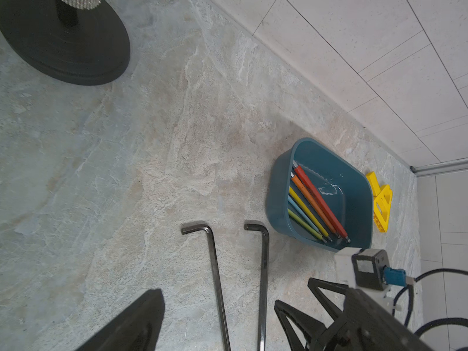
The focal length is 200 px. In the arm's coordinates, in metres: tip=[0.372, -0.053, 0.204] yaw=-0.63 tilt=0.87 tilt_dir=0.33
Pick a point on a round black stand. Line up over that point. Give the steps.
Round black stand: at (73, 43)
Where the gripper would land: (170, 255)
Error right in the picture ≈ -0.119 m
Error up in the picture ≈ 0.210 m
Picture right, in the arm's axes = (cos(yaw), sin(yaw)) = (cos(-0.63), sin(-0.63)) = (0.808, -0.589)
Picture up, in the arm's axes = (-sin(yaw), cos(yaw)) = (0.589, 0.808)
Move = error right × picture right + error up × picture up = -0.119 × (0.808, -0.589) + 0.210 × (0.589, 0.808) = (0.028, 0.240) m
New position = tip + move = (0.372, -0.053) + (0.028, 0.240) = (0.400, 0.187) m
Distance to move = √(0.028² + 0.240²) = 0.242 m
Lined up already (within 0.02 m)? 0.242 ≥ 0.02, so no
